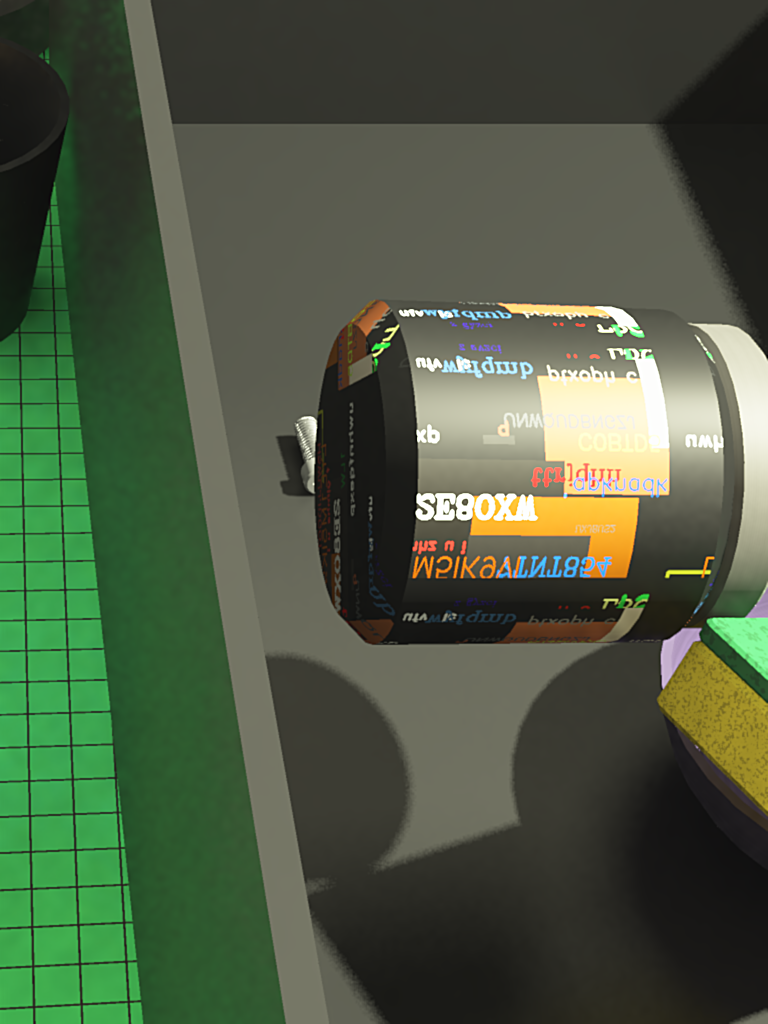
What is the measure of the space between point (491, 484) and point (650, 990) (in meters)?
0.172

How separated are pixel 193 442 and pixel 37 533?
11.47 inches

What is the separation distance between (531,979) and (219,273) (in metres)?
0.309

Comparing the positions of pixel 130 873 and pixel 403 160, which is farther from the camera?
pixel 403 160

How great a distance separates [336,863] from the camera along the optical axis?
0.583 metres

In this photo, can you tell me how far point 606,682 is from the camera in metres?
0.643

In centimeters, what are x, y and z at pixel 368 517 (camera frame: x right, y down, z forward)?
(-0.4, 0.1, 48.8)

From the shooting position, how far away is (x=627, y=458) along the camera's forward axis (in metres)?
0.482

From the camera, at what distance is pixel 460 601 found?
485 millimetres

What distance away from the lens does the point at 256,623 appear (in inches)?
13.85

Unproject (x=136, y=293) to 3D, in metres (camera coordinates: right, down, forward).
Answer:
(-0.058, -0.051, 0.481)

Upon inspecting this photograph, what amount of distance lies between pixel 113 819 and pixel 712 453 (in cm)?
21.0

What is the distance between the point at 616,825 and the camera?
60.4 centimetres

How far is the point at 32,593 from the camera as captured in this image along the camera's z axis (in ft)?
2.114

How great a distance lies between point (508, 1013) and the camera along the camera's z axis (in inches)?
21.85

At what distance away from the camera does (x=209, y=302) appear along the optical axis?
749mm

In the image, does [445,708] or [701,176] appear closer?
[445,708]

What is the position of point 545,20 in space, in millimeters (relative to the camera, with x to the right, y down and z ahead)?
(64, -195, 820)

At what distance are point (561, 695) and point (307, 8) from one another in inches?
12.17

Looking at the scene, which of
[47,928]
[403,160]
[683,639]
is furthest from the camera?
[403,160]

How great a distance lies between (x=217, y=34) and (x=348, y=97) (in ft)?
0.202

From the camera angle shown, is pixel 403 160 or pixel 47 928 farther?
pixel 403 160

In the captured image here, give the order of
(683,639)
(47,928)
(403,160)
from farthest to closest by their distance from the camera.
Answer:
(403,160), (683,639), (47,928)
